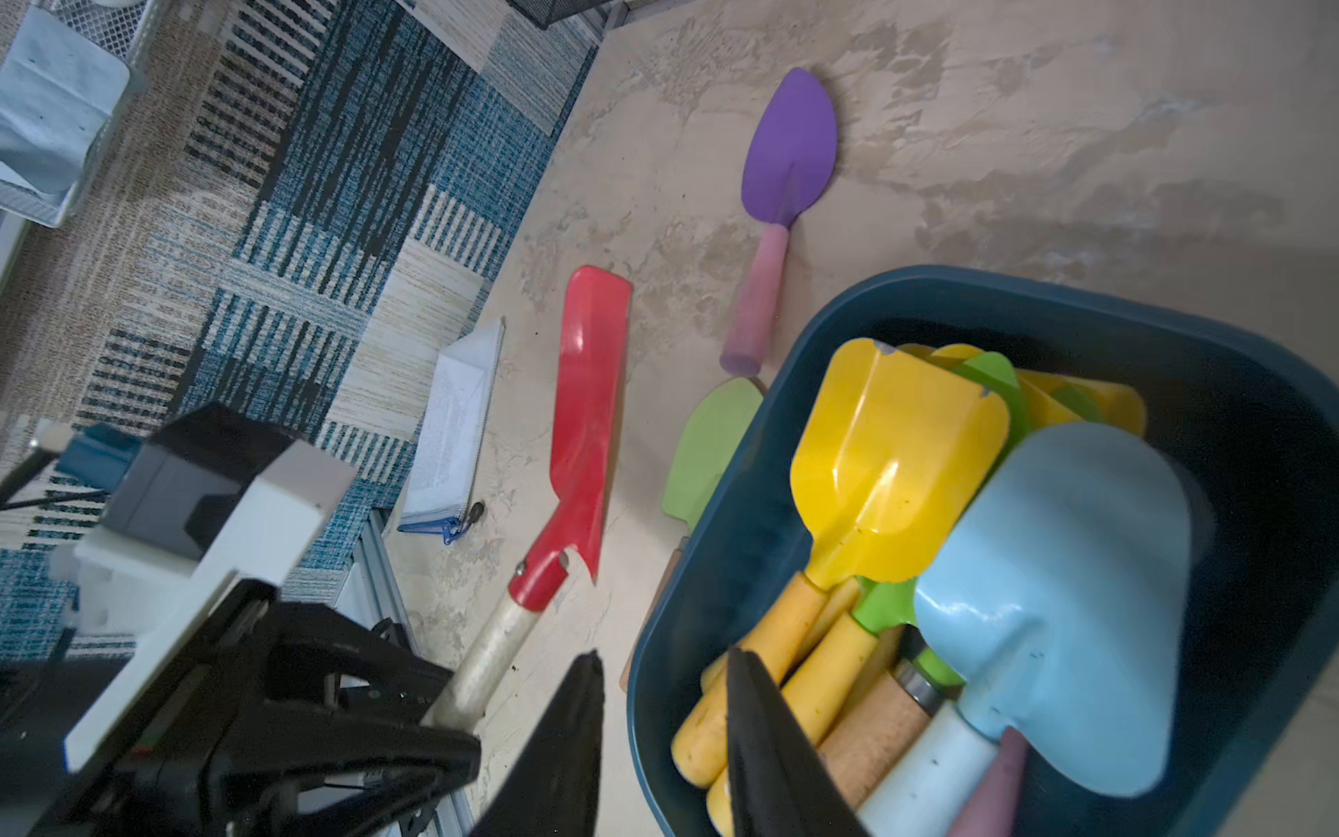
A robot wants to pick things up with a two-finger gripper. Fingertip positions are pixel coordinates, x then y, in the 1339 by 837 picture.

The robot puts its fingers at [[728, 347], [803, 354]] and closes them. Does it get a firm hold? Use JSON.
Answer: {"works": true}

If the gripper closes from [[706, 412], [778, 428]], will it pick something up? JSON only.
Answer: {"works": false, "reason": "misses"}

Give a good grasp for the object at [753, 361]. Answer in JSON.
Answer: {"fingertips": [[727, 317], [817, 322]]}

